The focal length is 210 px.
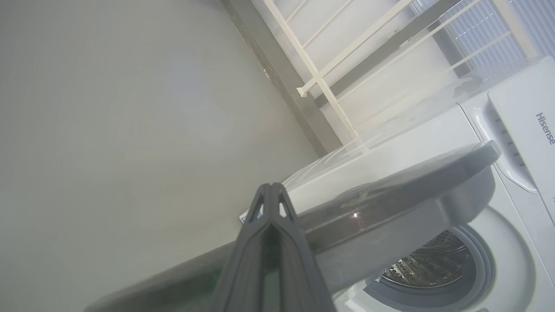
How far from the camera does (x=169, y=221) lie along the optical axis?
57.4cm

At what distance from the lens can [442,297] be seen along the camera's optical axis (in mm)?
470

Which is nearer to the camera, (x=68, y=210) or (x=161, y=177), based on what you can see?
(x=68, y=210)

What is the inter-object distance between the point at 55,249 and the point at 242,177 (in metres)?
0.516

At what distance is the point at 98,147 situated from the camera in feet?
1.775

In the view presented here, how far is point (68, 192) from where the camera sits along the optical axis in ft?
1.510

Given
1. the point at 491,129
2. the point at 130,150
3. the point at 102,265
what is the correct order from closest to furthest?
the point at 491,129, the point at 102,265, the point at 130,150

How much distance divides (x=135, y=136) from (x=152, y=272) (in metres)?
0.378

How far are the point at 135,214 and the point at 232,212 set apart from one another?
281 mm

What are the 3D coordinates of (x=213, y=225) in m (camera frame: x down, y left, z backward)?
(0.231, 0.200, -0.649)

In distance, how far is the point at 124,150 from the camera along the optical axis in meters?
0.581

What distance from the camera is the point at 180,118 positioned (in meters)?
0.735

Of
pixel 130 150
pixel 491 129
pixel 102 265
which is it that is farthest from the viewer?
pixel 130 150

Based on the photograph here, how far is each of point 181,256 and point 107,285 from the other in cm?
16.4

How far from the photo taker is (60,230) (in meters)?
0.423

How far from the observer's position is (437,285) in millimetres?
493

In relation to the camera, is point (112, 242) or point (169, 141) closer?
point (112, 242)

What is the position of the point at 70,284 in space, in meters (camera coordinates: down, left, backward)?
(0.272, 0.424, -0.396)

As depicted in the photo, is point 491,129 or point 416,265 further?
point 416,265

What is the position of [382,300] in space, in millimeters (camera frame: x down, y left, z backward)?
(384, -264, -524)

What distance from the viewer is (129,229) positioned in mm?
508

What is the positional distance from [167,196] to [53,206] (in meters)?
0.242

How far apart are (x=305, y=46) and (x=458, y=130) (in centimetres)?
83.8
